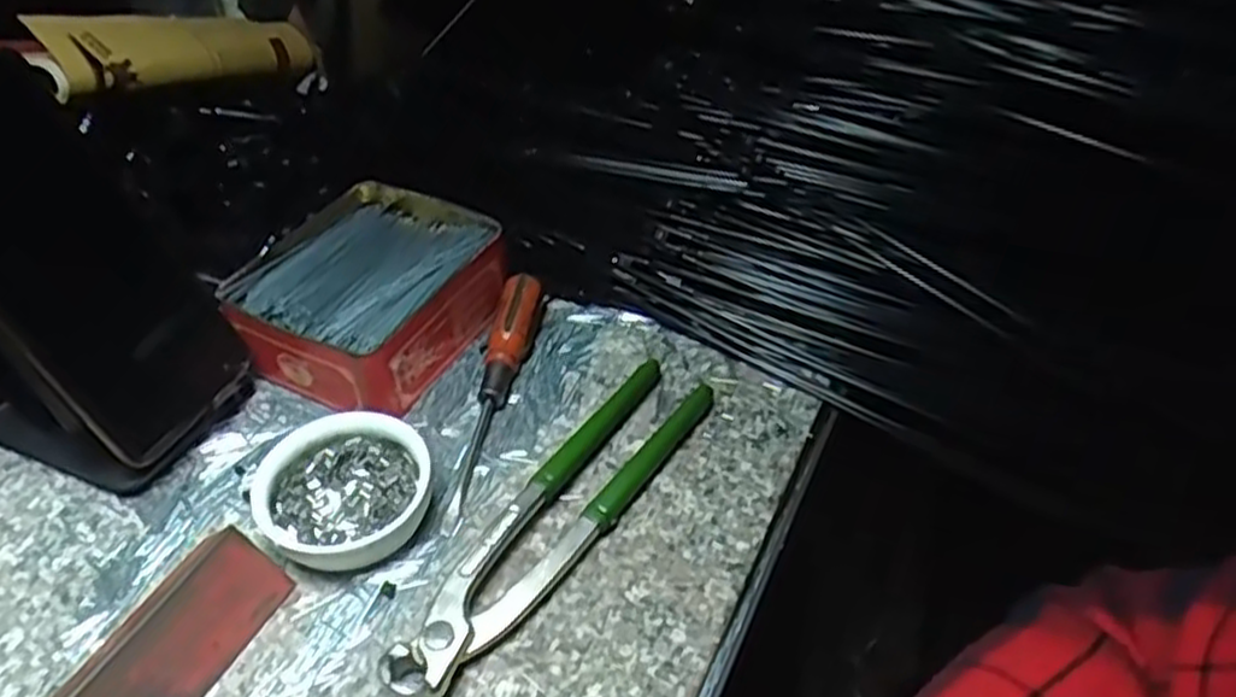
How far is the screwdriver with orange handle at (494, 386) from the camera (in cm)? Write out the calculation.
Edge pixels: (534, 277), (453, 530)
Physical span ≈ 12.8 cm
Span in pixels = √((534 - 453)² + (530 - 277)²) = 266 px
Focal length ≈ 880 px
Depth = focal length · physical span / span in pixels = 880 · 12.8 / 266 = 42.3 cm
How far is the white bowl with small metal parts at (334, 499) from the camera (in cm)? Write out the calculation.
Edge pixels: (248, 492), (431, 492)
Physical span ≈ 7.8 cm
Span in pixels = 431 - 248 = 183 px
Depth = focal length · physical span / span in pixels = 880 · 7.8 / 183 = 37.5 cm
